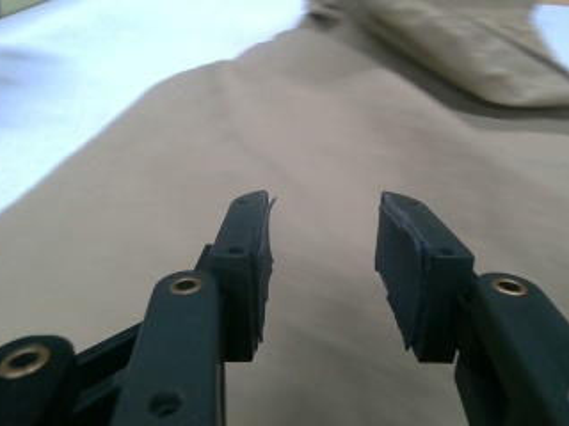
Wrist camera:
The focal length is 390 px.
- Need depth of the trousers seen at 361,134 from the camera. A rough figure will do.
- 23 cm
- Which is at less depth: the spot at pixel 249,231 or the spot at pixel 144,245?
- The spot at pixel 249,231
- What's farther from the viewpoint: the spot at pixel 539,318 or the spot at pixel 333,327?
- The spot at pixel 333,327
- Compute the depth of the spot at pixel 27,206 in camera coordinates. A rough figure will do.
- 21 cm
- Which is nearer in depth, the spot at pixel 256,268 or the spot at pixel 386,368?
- The spot at pixel 256,268
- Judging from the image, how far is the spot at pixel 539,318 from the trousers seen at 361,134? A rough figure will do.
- 19 cm
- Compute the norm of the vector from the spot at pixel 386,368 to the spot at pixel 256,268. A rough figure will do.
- 9 cm
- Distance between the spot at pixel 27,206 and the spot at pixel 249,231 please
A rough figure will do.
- 19 cm
